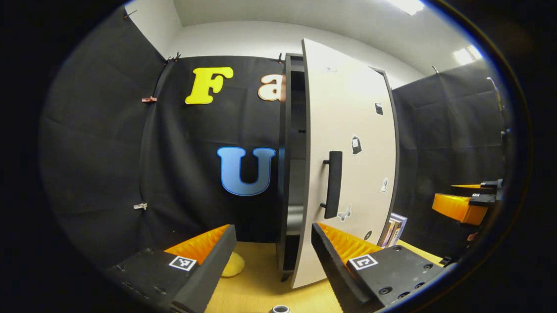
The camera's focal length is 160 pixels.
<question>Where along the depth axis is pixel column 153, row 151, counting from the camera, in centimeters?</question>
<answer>73.7 centimeters</answer>
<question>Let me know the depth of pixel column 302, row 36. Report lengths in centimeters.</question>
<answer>100.7 centimeters</answer>
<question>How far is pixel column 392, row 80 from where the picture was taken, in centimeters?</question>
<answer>111.8 centimeters</answer>
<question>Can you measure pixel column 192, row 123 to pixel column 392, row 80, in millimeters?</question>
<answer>1824 millimeters</answer>
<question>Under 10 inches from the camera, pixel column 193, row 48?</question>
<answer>No</answer>
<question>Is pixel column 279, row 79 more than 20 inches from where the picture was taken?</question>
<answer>Yes</answer>
